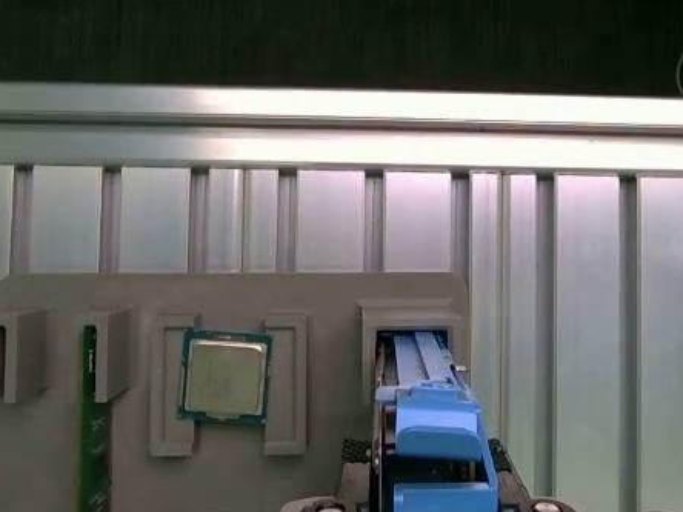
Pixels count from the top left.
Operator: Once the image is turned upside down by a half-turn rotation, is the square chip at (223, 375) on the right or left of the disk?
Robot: right
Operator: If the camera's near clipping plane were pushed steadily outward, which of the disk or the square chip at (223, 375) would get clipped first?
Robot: the disk
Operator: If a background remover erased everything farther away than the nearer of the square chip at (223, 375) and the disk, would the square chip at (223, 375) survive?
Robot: no
